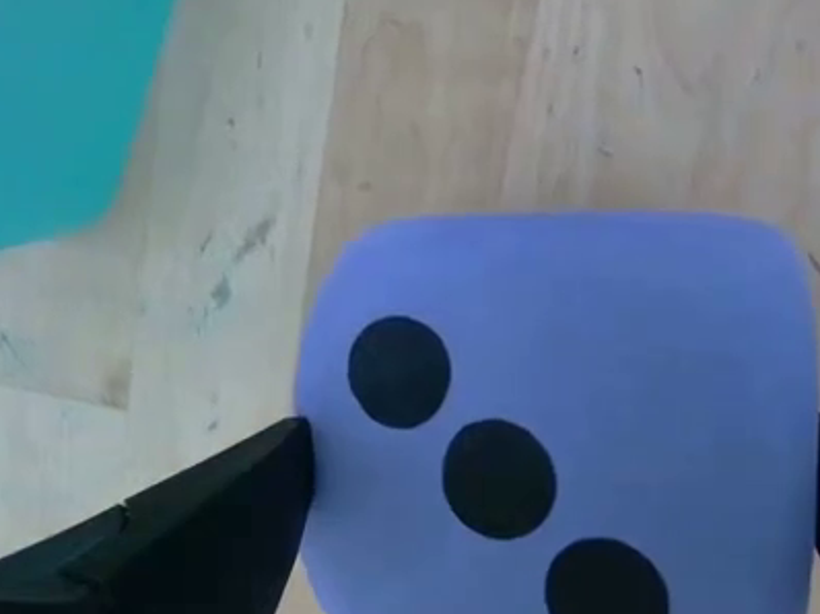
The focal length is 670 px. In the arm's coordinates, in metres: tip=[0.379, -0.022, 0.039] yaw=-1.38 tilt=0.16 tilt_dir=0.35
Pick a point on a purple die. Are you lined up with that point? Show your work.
Purple die: at (557, 365)
Where the gripper would land: (549, 438)
Gap right in the image ≈ 0.001 m
Gap up in the image ≈ 0.013 m
Image right, in the arm's axes = (cos(yaw), sin(yaw)) = (cos(-1.38), sin(-1.38)) = (0.190, -0.982)
Image up, in the arm's axes = (-sin(yaw), cos(yaw)) = (0.982, 0.190)
Move = gap right × image right + gap up × image up = 0.001 × (0.190, -0.982) + 0.013 × (0.982, 0.190) = (0.013, 0.001) m
Target = tip + move = (0.379, -0.022) + (0.013, 0.001) = (0.392, -0.021) m
Distance to move = √(0.013² + 0.001²) = 0.013 m
Lined up (within 0.02 m)? 0.013 < 0.02, so yes
